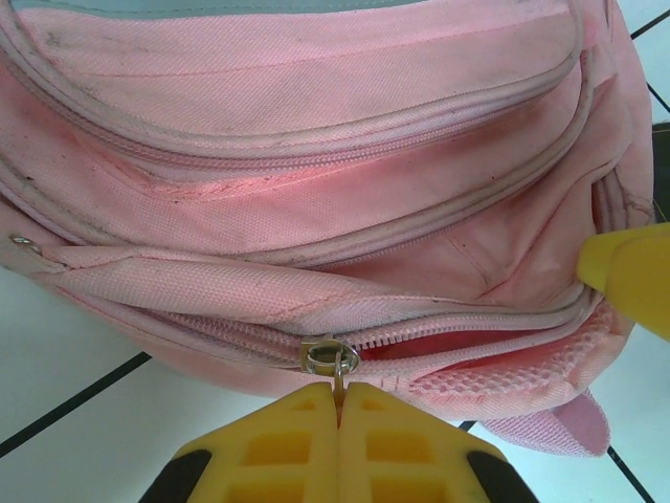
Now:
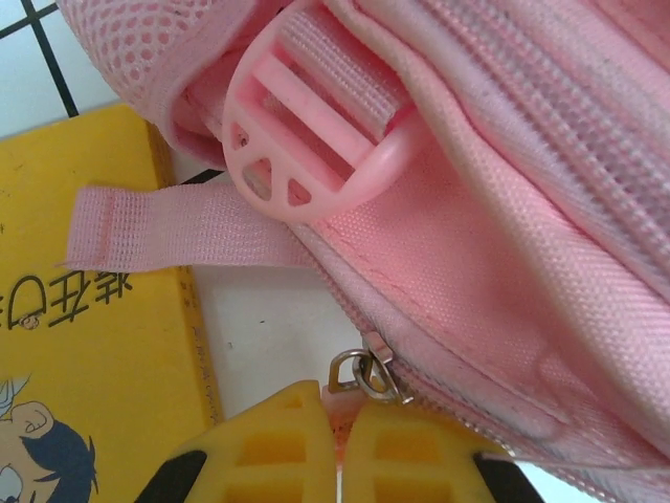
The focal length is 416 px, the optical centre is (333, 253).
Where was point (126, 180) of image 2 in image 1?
out of view
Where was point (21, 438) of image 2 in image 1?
out of view
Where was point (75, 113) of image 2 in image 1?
out of view
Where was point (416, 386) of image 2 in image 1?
moved
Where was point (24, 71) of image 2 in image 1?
out of view
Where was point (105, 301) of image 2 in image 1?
out of view
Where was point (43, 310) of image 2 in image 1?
out of view
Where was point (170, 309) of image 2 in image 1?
out of view
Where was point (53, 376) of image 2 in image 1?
out of view
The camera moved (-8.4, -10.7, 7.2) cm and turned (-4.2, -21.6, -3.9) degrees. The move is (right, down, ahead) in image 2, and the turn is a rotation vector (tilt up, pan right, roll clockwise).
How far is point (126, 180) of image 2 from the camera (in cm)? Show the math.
In image 1: out of view, so can't triangulate
Estimated depth ~ 12.9 cm
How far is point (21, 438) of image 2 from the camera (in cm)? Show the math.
In image 1: out of view, so can't triangulate
Estimated depth ~ 11.6 cm
